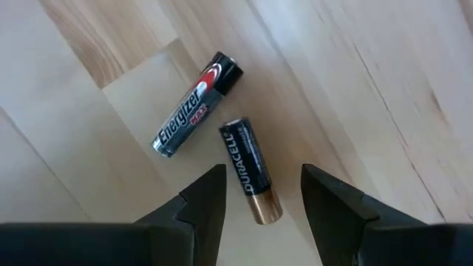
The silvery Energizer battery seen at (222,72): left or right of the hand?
left
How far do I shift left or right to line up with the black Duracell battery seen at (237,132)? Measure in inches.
left by 0.5 in
